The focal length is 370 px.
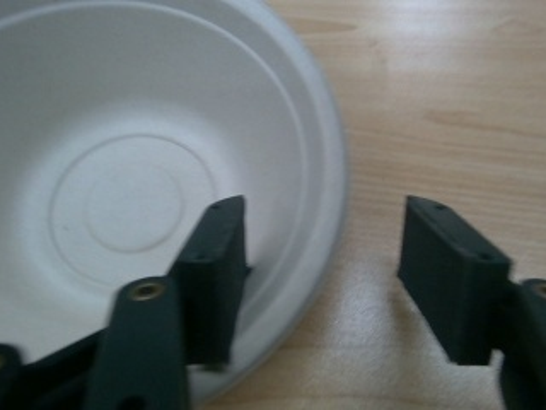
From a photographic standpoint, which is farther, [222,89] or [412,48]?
[412,48]

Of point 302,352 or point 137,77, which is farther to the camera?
point 137,77

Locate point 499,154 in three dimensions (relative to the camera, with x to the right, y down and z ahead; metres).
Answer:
(0.085, -0.019, 0.134)

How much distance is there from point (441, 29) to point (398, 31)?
20 millimetres

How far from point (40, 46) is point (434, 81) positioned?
0.498 feet

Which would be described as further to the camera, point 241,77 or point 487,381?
point 241,77

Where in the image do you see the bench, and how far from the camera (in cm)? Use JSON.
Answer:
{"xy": [511, 110], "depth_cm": 14.3}

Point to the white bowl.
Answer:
(103, 187)

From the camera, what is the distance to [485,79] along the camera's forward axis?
0.152 m

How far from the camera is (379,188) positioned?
135mm

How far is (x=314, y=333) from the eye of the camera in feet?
0.377

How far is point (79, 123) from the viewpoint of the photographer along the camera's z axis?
0.464ft

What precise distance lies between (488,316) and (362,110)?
0.107m

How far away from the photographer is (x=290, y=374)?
0.110 meters

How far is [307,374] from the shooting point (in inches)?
4.32

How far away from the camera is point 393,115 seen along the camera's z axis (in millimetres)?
150

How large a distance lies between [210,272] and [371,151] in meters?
0.096

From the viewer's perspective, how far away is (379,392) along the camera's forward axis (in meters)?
0.105

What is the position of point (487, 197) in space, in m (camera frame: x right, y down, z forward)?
(0.076, -0.003, 0.127)
